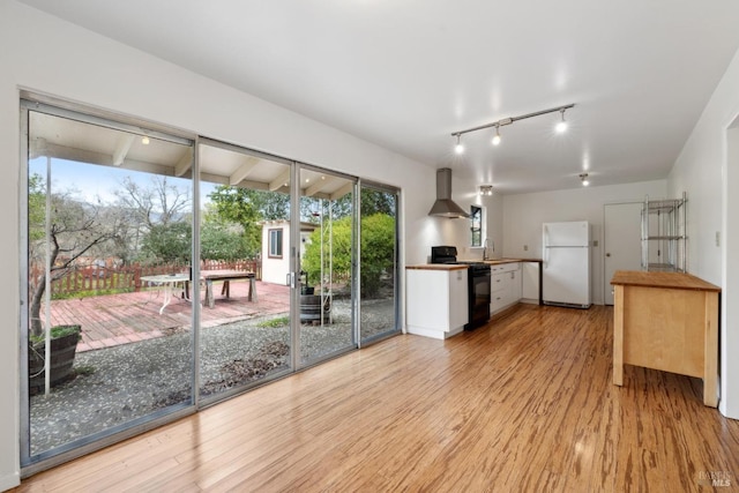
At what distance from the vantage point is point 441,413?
238 cm

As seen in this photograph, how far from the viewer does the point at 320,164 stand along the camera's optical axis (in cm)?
337

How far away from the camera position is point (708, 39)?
6.59 ft

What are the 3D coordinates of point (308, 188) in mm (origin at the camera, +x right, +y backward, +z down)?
(-626, -3367, -596)

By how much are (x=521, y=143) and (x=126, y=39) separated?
3.90 metres

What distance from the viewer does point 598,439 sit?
205cm

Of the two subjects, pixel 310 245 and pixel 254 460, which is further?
pixel 310 245

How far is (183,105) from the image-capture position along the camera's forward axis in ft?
7.64

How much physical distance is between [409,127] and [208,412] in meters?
3.18

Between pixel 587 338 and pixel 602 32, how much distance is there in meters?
3.75

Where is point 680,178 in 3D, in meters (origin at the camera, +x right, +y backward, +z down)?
(4.29, -4.50, -0.94)

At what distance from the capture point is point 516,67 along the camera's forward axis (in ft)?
7.57

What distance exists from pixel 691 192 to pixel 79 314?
19.0 ft

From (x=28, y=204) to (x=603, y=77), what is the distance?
3831mm

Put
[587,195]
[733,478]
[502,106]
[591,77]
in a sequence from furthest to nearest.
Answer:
[587,195] > [502,106] > [591,77] > [733,478]

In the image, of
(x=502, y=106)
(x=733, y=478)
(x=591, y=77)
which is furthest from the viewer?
(x=502, y=106)

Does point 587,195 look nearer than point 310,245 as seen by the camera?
No

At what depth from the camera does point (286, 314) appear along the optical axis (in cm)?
317

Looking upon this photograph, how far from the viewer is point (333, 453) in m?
1.93

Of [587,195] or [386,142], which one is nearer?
[386,142]

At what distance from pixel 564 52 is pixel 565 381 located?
267 centimetres

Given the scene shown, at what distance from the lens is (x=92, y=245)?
6.74ft

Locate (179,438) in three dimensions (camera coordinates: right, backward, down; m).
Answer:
(-1.22, -2.10, 1.23)
